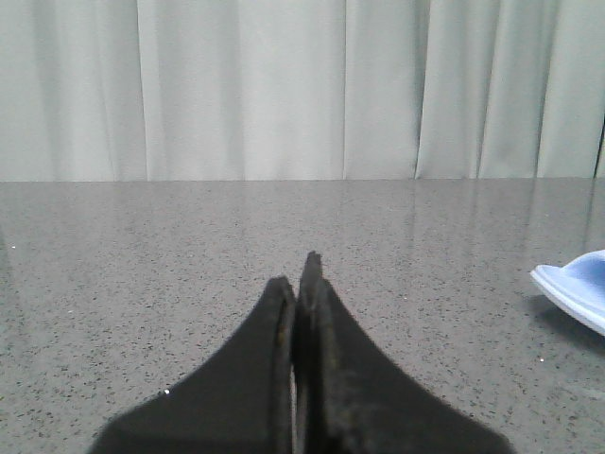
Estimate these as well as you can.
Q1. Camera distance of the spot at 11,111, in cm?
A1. Maybe 70.0 cm.

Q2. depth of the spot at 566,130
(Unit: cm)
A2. Depth: 72.6 cm.

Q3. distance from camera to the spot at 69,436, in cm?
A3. Around 23.1 cm.

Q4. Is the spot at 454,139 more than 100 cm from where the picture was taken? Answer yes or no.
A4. No.

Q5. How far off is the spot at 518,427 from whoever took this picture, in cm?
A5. 23.5 cm or so.

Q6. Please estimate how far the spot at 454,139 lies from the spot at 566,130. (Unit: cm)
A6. Estimated: 17.5 cm.

